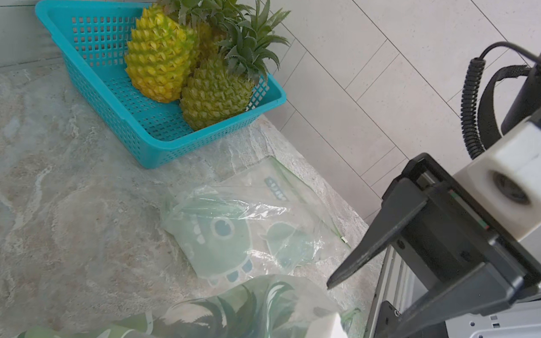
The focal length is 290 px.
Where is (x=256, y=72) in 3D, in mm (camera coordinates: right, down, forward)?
(-22, -148, 492)

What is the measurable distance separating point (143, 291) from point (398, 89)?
584 millimetres

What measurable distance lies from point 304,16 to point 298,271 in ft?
1.646

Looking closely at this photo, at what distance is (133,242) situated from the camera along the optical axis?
40.5 cm

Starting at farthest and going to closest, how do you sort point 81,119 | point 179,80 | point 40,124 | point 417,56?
point 417,56
point 179,80
point 81,119
point 40,124

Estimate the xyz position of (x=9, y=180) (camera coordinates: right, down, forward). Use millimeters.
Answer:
(-314, 15, 376)

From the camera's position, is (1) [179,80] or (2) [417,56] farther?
(2) [417,56]

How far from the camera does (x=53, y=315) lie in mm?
322

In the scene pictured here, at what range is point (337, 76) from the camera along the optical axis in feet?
2.148

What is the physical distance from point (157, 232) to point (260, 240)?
6.72 inches

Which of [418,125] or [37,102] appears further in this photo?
[418,125]

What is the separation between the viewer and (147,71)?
50.0cm

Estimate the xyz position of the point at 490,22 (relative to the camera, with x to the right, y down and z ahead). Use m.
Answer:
(0.394, -0.243, 0.490)

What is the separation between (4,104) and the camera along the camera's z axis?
1.397 feet

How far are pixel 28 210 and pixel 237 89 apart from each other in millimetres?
317

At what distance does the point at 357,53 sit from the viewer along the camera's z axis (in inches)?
24.17

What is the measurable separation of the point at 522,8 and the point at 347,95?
33.2 cm

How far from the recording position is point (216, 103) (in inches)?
19.71

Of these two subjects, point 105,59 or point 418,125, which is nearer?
point 105,59

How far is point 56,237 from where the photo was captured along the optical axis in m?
0.365

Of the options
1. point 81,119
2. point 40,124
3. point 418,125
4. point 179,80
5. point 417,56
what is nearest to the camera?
point 40,124

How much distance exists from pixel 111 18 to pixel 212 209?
0.327m

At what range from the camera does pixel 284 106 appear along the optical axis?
0.749 metres
